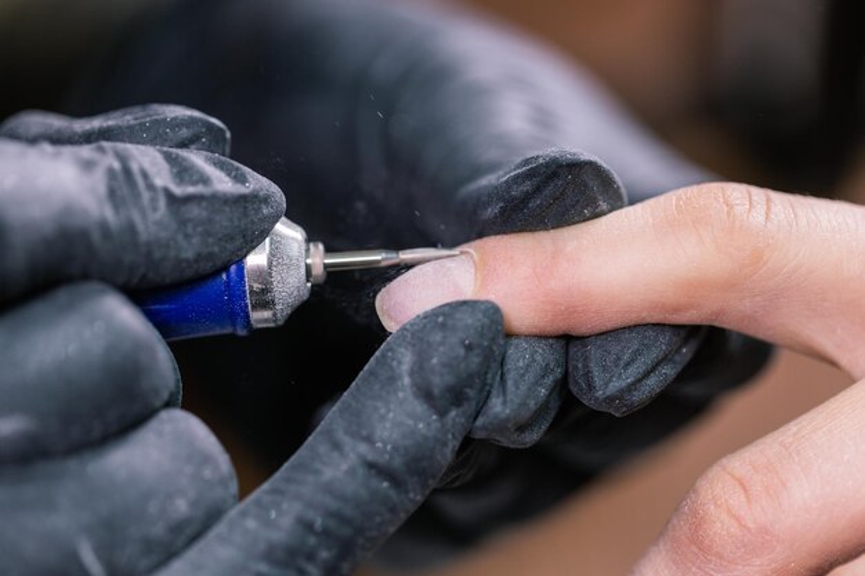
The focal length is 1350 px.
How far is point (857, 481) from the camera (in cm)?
18.9
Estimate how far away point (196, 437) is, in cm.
17.6
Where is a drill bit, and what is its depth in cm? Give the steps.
Pixel: (366, 258)
Opposite edges: (307, 264), (460, 253)
Span in pixels = sqrt((460 - 307)**2 + (264 - 253)**2) = 153 px
True span ~ 2.2 cm
Depth = focal length * true span / span in pixels = 1350 * 2.2 / 153 = 19.4 cm
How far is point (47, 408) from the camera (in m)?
0.16
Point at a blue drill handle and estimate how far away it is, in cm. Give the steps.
Pixel: (201, 305)
Opposite edges: (144, 314), (248, 299)
Span in pixels = sqrt((248 - 144)**2 + (314 - 299)**2) = 105 px
True span ~ 1.4 cm
Depth = focal length * true span / span in pixels = 1350 * 1.4 / 105 = 18.0 cm
